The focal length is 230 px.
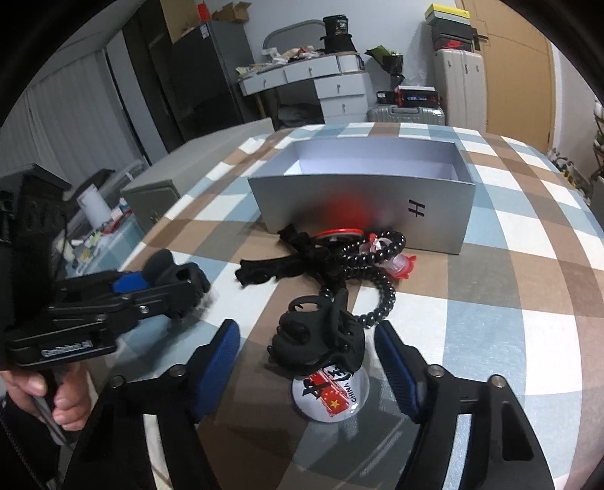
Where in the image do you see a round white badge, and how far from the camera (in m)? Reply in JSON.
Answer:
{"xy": [330, 396], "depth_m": 0.109}

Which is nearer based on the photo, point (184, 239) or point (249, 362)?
point (249, 362)

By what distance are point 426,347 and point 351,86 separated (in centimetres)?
164.9

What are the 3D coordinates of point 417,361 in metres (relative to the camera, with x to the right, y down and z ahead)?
(0.042, 0.038, 0.077)

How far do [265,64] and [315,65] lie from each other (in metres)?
0.445

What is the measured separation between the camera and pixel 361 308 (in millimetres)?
151

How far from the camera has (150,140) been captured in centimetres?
212.3

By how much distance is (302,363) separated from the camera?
4.21 inches

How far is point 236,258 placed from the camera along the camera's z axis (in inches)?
8.62

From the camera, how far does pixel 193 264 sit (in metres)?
0.156

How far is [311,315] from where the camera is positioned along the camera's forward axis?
0.397 ft

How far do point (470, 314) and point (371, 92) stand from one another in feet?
6.007

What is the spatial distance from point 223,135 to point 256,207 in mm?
435

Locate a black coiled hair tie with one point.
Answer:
[378,271]

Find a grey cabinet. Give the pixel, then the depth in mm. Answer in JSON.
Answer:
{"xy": [155, 200], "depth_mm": 450}

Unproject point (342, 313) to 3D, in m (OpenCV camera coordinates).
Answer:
(0.017, 0.025, 0.110)

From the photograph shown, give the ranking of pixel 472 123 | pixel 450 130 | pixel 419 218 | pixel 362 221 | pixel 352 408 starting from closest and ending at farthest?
1. pixel 352 408
2. pixel 419 218
3. pixel 362 221
4. pixel 450 130
5. pixel 472 123

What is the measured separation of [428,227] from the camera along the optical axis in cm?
15.7

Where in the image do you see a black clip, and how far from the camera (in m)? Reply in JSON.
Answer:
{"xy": [321, 336], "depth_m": 0.111}

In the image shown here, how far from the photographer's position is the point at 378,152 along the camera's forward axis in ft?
0.714

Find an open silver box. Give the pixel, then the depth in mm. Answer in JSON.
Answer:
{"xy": [362, 200], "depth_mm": 164}

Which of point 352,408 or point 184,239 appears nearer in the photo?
point 352,408
